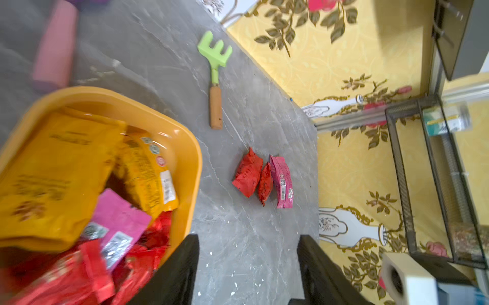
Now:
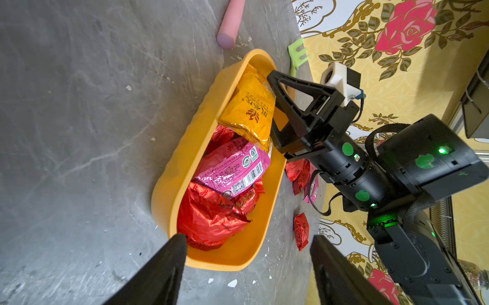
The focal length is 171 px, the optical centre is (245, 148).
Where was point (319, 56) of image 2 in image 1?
[255, 40]
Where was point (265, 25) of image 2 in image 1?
[143, 36]
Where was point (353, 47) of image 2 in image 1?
[285, 17]
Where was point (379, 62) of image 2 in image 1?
[322, 24]
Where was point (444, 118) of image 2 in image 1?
[424, 60]
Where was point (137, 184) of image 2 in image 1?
out of view
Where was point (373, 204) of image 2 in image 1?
moved
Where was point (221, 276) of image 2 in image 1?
out of view
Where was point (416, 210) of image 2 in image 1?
moved
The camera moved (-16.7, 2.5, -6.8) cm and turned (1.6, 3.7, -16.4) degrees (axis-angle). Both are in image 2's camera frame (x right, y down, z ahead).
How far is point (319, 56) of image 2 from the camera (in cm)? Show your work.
Match in image 1: (255, 40)
Lens distortion: small, but non-square pixels can throw off triangulation
Depth by eye ≈ 55.1 cm
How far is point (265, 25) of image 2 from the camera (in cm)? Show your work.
Match in image 1: (143, 36)
Lens distortion: small, but non-square pixels can throw off triangulation
Depth by eye ≈ 33.5 cm
